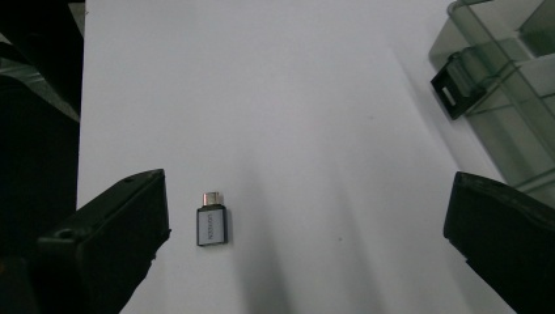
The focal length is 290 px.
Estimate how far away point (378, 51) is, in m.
0.19
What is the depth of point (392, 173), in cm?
15.3
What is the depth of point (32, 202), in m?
0.18
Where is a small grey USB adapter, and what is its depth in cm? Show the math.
Location: (211, 212)
Opposite edges: (210, 192), (213, 243)
Apparent span = sqrt((213 - 210)**2 + (243 - 192)**2) = 51 px
Real span ~ 2.6 cm
Depth = focal length * real span / apparent span = 290 * 2.6 / 51 = 14.8 cm
